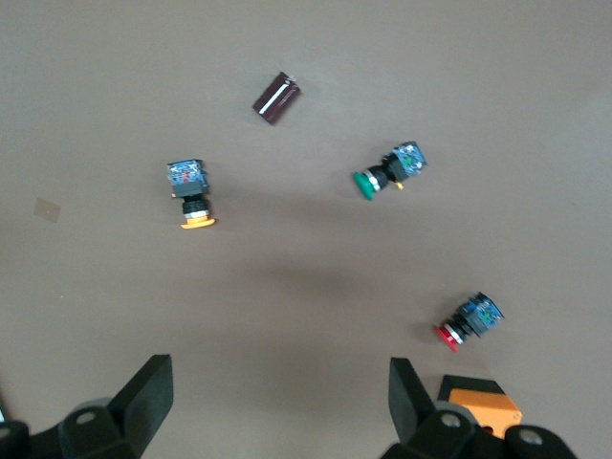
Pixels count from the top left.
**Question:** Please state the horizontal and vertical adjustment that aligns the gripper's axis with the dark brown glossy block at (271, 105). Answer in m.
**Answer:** left by 0.028; up by 0.168

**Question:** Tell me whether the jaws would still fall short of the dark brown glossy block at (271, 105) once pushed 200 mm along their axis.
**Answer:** yes

